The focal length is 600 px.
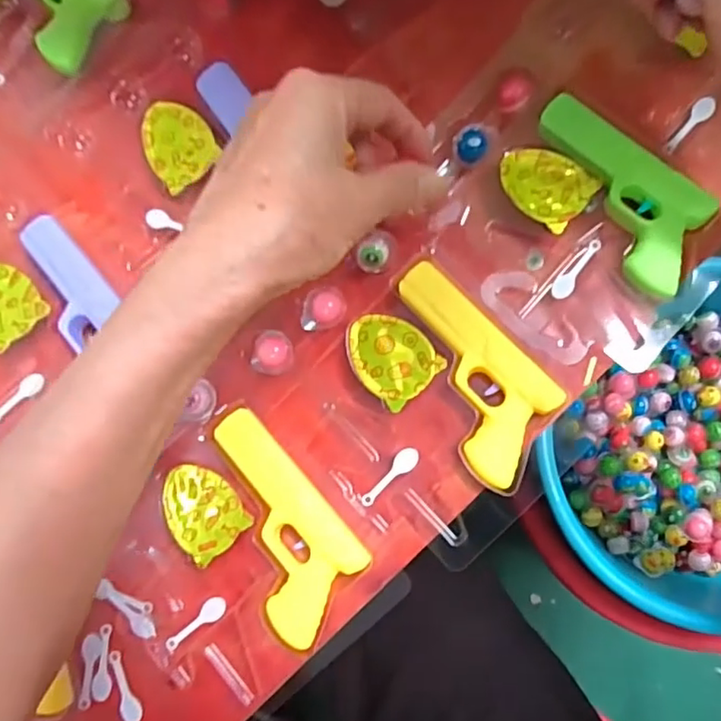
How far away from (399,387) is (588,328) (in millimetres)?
108

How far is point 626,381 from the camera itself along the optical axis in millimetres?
496

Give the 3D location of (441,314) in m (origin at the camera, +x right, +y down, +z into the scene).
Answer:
(0.044, -0.024, 0.319)

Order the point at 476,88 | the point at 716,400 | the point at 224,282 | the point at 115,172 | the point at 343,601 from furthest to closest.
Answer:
the point at 716,400
the point at 115,172
the point at 476,88
the point at 343,601
the point at 224,282

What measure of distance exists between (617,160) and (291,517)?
0.258 m

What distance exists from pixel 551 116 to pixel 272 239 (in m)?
0.194

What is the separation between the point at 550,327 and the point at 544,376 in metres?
0.033

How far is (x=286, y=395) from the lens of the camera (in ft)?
1.133

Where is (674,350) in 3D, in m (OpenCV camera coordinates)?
(0.271, -0.008, 0.493)

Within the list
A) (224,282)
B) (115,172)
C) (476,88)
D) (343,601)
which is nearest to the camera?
(224,282)

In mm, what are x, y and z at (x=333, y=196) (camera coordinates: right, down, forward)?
(-9, -65, 251)

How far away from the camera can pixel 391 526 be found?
0.316m

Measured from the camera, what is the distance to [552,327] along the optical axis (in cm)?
31.9

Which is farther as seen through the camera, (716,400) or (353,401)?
(716,400)

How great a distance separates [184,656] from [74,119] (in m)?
0.322

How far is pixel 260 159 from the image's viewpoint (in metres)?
0.243

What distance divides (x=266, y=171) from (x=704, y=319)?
41.6cm

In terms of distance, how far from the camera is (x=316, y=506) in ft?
1.023

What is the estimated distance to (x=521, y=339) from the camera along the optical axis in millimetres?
319

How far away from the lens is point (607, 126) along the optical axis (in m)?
0.328

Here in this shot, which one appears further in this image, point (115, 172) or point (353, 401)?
point (115, 172)

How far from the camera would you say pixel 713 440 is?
19.37 inches
